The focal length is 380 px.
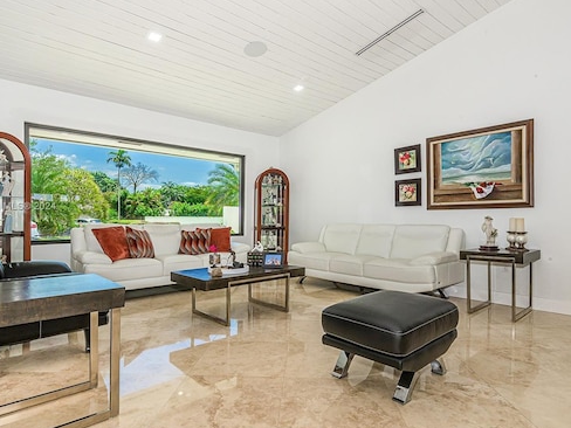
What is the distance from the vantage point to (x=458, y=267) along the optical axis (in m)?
4.57

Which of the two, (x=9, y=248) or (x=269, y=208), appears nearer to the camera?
(x=9, y=248)

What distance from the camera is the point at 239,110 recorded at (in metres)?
5.83

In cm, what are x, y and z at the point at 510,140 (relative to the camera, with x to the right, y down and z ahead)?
(254, -83, 430)

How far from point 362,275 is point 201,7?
135 inches

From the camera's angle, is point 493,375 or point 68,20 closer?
point 493,375

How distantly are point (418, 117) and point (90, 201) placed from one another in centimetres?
468

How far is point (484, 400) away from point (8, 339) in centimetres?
268

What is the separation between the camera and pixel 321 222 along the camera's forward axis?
6.49 metres

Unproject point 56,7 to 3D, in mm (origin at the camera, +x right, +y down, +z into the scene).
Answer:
(-1985, -1792, 3232)

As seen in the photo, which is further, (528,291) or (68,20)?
(528,291)

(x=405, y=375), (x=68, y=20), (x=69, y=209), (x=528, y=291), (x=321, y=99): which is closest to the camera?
(x=405, y=375)

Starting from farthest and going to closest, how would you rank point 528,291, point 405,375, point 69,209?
point 69,209 > point 528,291 > point 405,375

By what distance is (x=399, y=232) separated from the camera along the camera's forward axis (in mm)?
5104

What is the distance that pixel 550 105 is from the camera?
4.03 meters

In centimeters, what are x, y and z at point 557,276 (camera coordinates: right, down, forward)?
(284, 65, 401)

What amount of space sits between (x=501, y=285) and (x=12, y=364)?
470 centimetres

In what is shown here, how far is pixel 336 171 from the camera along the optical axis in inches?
246

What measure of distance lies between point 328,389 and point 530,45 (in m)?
4.22

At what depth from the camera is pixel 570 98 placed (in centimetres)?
389

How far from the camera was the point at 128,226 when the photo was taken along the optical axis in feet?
15.7

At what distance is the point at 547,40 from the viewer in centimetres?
403

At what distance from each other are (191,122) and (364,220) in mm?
3123
